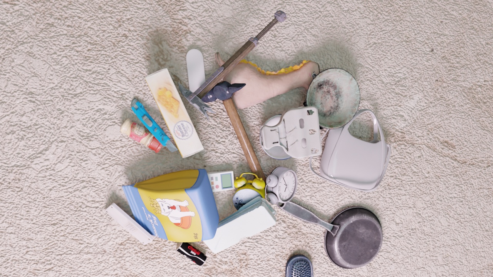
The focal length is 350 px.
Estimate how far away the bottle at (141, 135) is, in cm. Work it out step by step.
Opposite edges: (122, 124), (162, 146)
True size across the view: about 11.4 cm
Apparent size = sqrt((162 - 122)^2 + (146 - 124)^2) = 46 px
Depth = focal length * true size / apparent size = 350 * 11.4 / 46 = 86.7 cm
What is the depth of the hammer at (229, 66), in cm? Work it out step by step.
Opposite edges: (280, 10), (200, 111)
True size across the view: about 30.6 cm
Apparent size = sqrt((280 - 200)^2 + (111 - 10)^2) = 129 px
Depth = focal length * true size / apparent size = 350 * 30.6 / 129 = 83.0 cm
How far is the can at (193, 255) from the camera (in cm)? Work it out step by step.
Opposite edges: (178, 243), (204, 261)
True size across the view: about 8.5 cm
Apparent size = sqrt((204 - 178)^2 + (261 - 243)^2) = 32 px
Depth = focal length * true size / apparent size = 350 * 8.5 / 32 = 93.0 cm
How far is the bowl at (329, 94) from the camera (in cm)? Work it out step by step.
Opposite edges: (333, 68), (333, 128)
True size across the view: about 15.9 cm
Apparent size = 128 - 68 = 60 px
Depth = focal length * true size / apparent size = 350 * 15.9 / 60 = 92.8 cm
